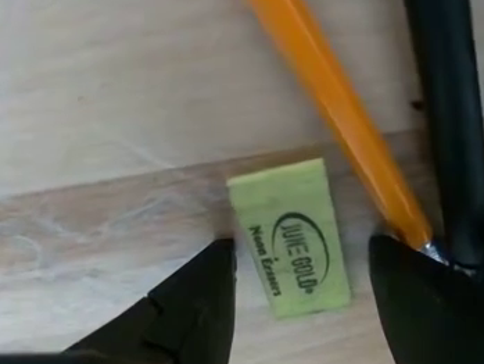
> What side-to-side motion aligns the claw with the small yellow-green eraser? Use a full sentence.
The left/right gap between the gripper fingers and the small yellow-green eraser measures 0.003m left.
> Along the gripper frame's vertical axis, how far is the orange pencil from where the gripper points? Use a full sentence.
In the eye-in-hand camera, the up/down gap between the gripper's aim and the orange pencil is 0.045m up.
